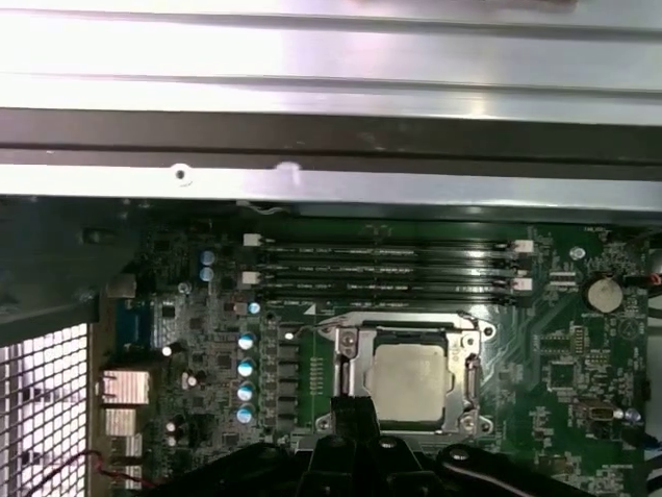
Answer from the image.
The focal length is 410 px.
Prompt: For the motherboard socket seen at <346, 363> and the point at <400, 119>, whose distance to the camera is larger?
Response: motherboard socket seen at <346, 363>

Prompt: How much is the distance from the point at <42, 125> to the cpu seen at <413, 382> in m? Digits only.
Response: 0.205

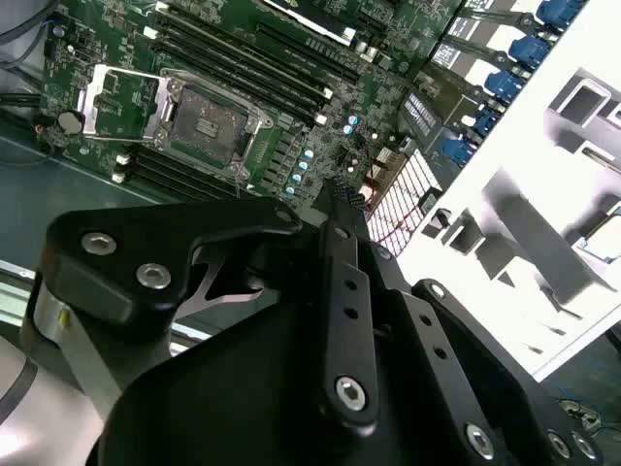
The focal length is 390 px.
Prompt: For the point at <366, 282> and the black-framed socket seen at <209, 120>, whose distance to the camera is larger?
Response: black-framed socket seen at <209, 120>

Prompt: How much is the distance from the point at <105, 97> to the black-framed socket seen at <209, 120> in m? Digits only.
Response: 0.093

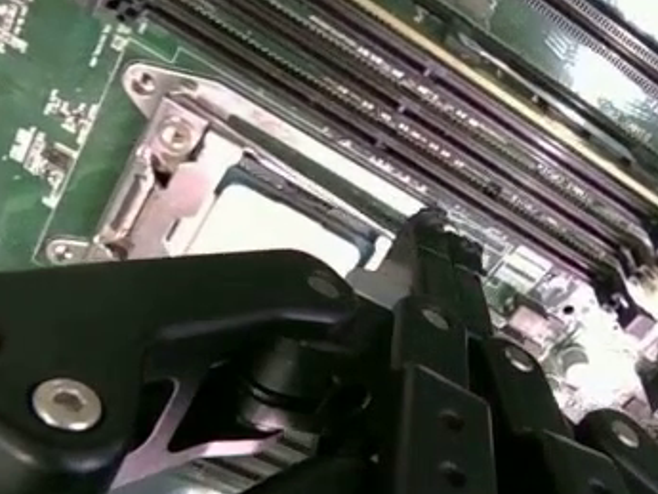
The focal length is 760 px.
Prompt: For the point at <426, 380> and the point at <548, 23>, whose distance to the camera is larger?
Response: point at <548, 23>

Prompt: How much is the distance from the cpu seen at <273, 216> to the point at <88, 300> in m? Digits only.
Response: 0.104

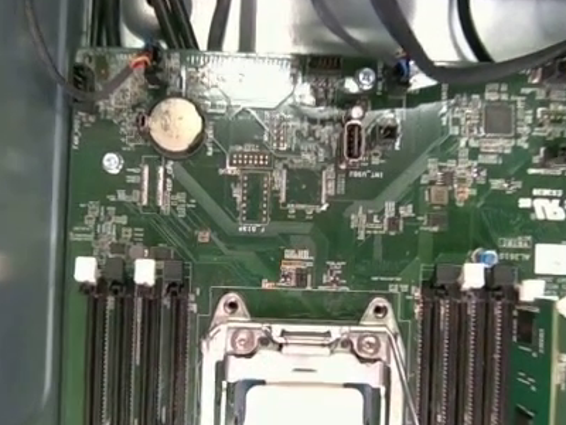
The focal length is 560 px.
Prompt: How much is the distance from the metal-framed socket seen at <225, 387> to the point at <150, 105> in m? Digits only.
Response: 0.107

